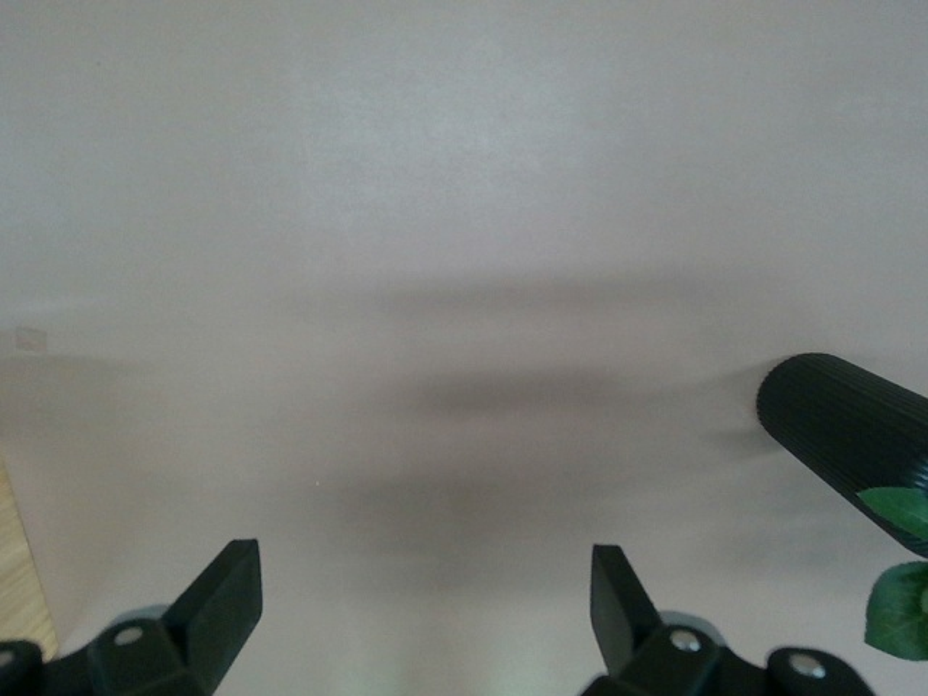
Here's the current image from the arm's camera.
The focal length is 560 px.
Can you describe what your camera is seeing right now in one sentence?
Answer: My two dark gripper fingers are over a mostly empty, pale, smooth surface, with a black ribbed cylinder and green leaves at the right and a bit of light wood at the lower left.
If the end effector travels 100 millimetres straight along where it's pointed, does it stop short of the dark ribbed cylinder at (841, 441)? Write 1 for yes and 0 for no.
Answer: 1
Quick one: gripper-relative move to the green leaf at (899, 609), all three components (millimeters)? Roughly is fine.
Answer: right 246, down 97 and forward 126
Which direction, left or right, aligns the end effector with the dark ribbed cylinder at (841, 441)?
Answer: right
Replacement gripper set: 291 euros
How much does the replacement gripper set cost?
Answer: The replacement gripper set costs 291 euros.
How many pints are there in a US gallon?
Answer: Eight pints
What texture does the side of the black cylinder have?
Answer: It is covered in fine ridges running along its length.
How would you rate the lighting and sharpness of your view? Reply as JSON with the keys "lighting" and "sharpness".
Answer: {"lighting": "dim and soft, with blurry shadows", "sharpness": "slightly soft and grainy"}
